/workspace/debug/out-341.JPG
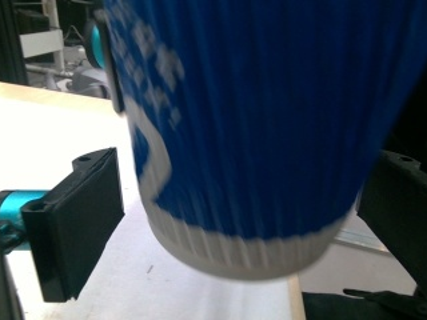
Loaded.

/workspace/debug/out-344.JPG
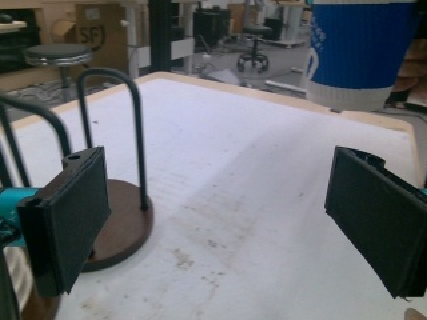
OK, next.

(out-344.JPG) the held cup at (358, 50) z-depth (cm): 19.6
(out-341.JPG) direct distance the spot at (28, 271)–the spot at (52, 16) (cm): 286.2
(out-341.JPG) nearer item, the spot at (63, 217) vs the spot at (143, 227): spot at (63, 217)
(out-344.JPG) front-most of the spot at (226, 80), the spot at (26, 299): spot at (26, 299)
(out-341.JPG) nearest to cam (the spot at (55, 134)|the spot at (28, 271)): spot at (28, 271)
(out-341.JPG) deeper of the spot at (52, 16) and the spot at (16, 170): spot at (52, 16)
